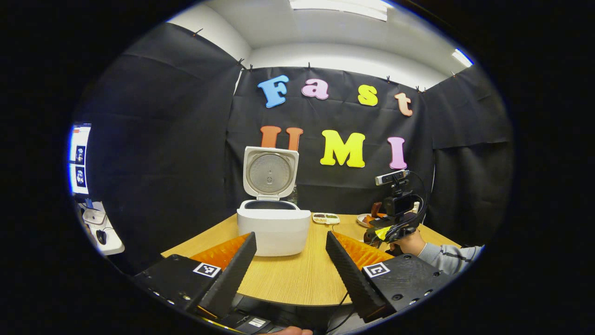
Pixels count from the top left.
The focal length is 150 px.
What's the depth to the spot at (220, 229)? about 54.1 cm
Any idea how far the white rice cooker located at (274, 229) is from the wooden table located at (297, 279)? about 18.2 cm
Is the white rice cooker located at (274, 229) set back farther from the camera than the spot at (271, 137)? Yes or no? no
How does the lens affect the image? Fisheye distortion with black corners
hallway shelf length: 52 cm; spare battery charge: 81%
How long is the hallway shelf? 52 cm
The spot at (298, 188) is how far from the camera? about 104.5 cm
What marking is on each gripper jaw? Each jaw has a square black-and-white marker on it.
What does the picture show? A fisheye view past two gripper jaws shows an open white rice cooker on a wooden table, with colourful letters on a black curtain behind it.
